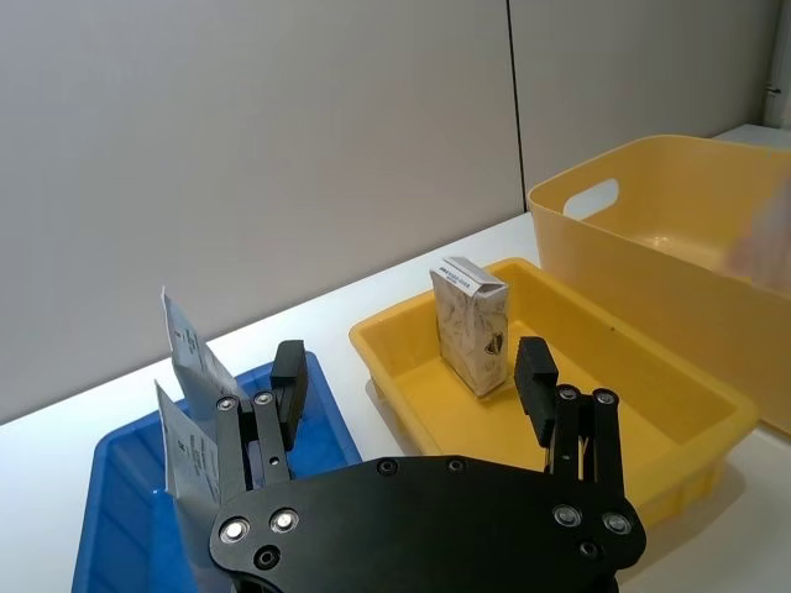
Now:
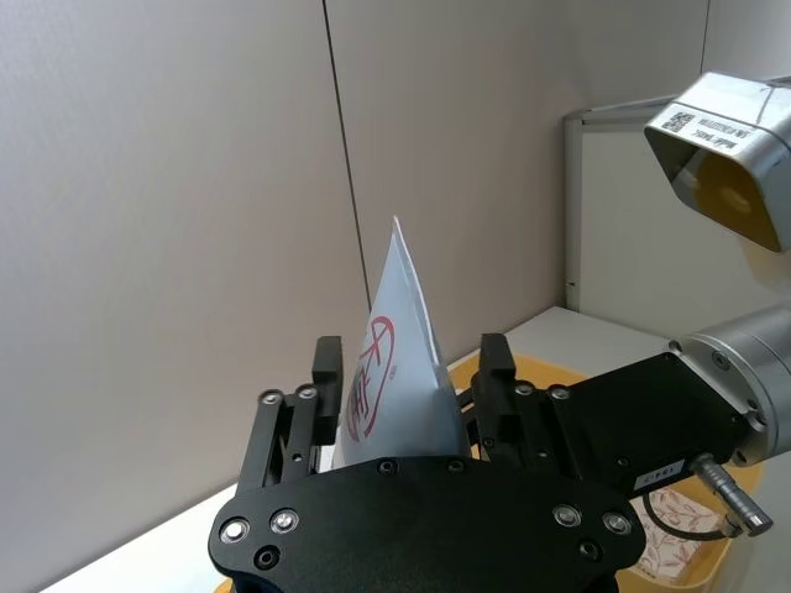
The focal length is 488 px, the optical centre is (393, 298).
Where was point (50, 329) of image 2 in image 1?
[203, 89]
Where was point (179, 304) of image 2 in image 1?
[317, 76]
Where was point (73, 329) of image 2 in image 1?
[223, 92]
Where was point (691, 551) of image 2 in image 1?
out of view
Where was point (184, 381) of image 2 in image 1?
[324, 161]
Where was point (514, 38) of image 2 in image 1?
out of view
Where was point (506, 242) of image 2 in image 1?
[688, 30]
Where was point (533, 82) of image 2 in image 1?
out of view
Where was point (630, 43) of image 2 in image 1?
out of view
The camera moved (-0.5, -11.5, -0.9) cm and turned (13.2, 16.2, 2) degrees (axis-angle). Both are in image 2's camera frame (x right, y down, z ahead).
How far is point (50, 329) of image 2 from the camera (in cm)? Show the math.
Match in image 1: (203, 89)
Lens distortion: small
Without the rotation = (203, 89) rotated by (-13.2, -16.2, -2) degrees = (35, 199)
Disparity in y = 199 − 329 = -130 px
Pixels from centre = 199 − 298 = -99 px
Depth = (focal length × move down − pixels from centre × move ahead) / disparity = (488 × (-11.5) − (-99) × (-0.9)) / (-130) = (-5612 − 89.1) / (-130) = -5701.1 / (-130) = 43.9 cm
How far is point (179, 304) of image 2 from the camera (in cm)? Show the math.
Match in image 1: (317, 76)
Lens distortion: small
Without the rotation = (317, 76) rotated by (-13.2, -16.2, -2) degrees = (170, 193)
Disparity in y = 193 − 304 = -111 px
Pixels from centre = 193 − 298 = -105 px
Depth = (focal length × move down − pixels from centre × move ahead) / disparity = (488 × (-11.5) − (-105) × (-0.9)) / (-111) = (-5612 − 94.5) / (-111) = -5706.5 / (-111) = 51.4 cm
